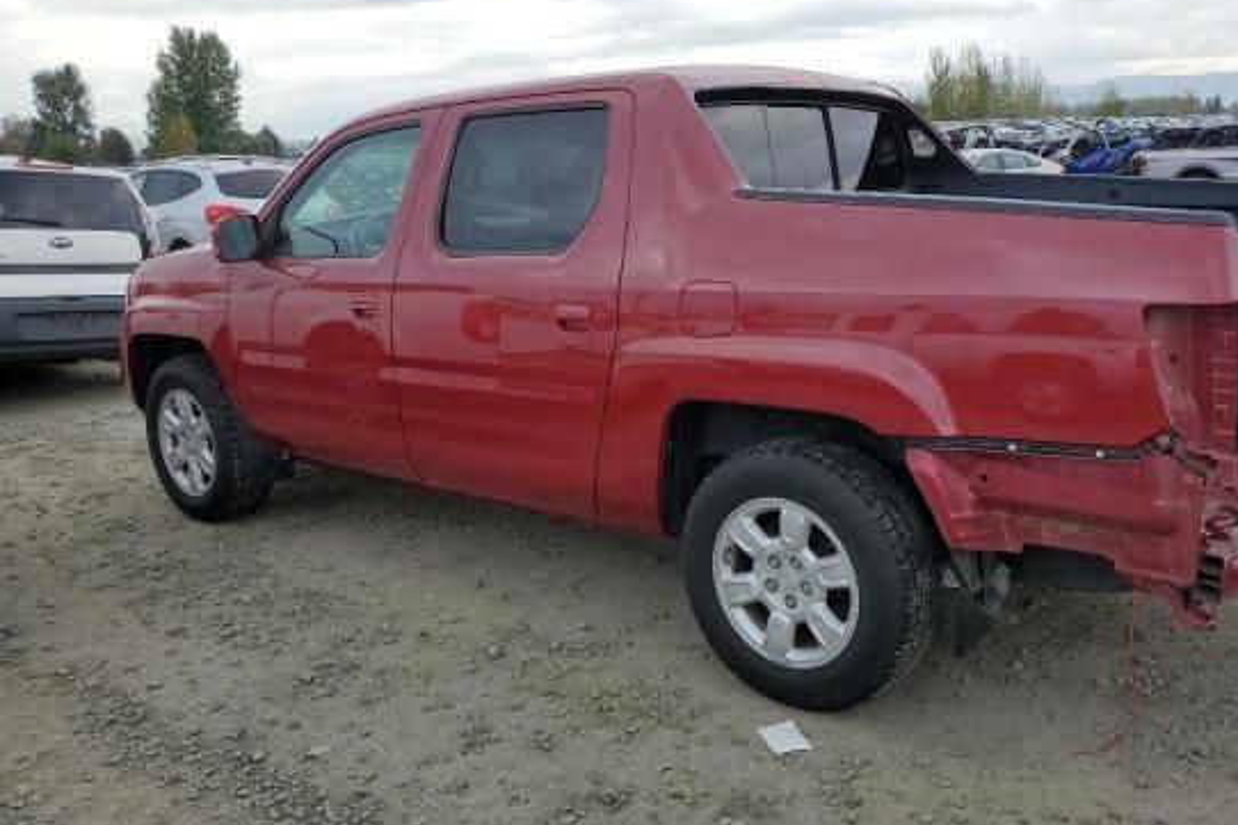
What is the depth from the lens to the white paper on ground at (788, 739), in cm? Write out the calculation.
Opposite edges: (757, 729), (812, 749)
Actual size across the line of sight ≈ 16.6 cm
Apparent size = sqrt((812 - 757)^2 + (749 - 729)^2) = 59 px
Focal length ≈ 1170 px
Depth = focal length * actual size / apparent size = 1170 * 16.6 / 59 = 329.2 cm
